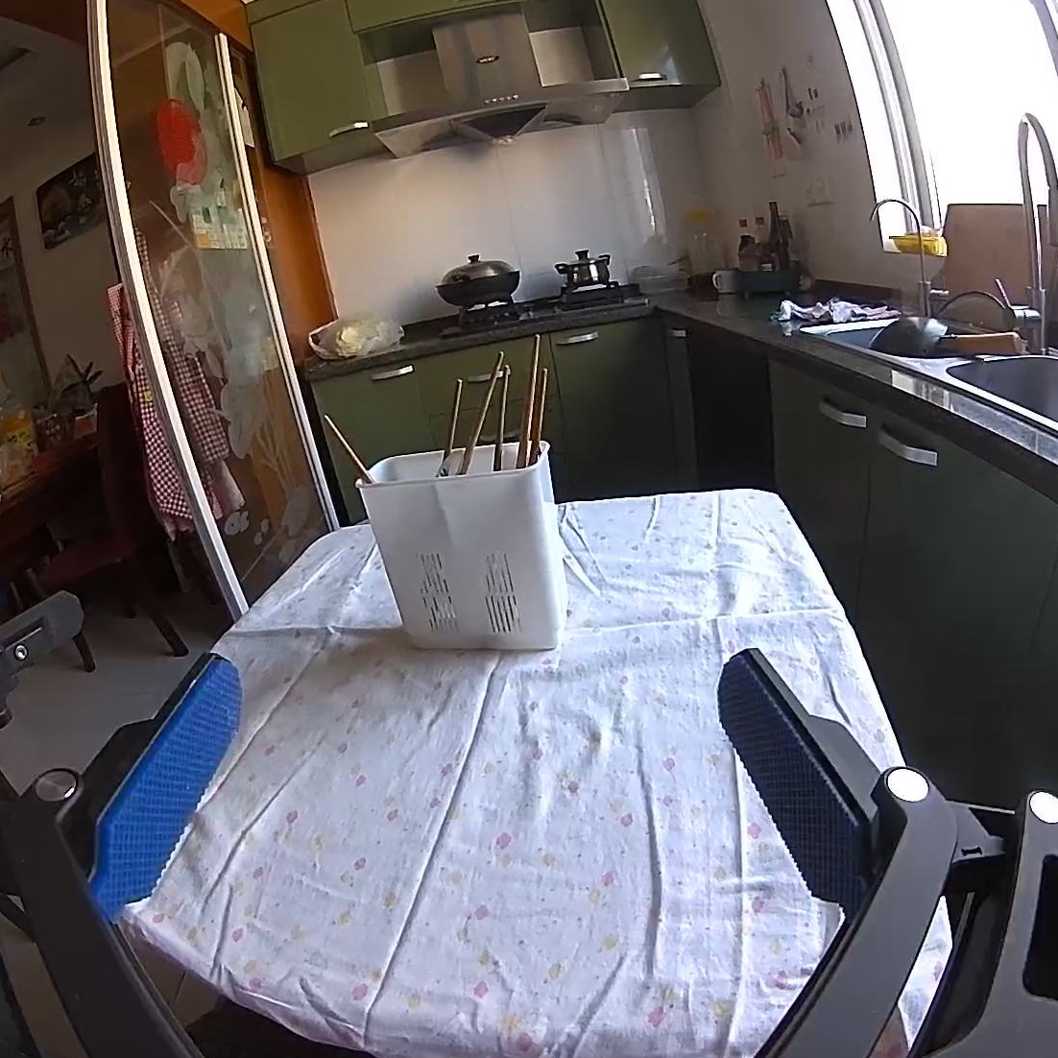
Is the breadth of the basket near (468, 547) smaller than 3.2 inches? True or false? False.
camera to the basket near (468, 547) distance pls Depth: 17.4 inches.
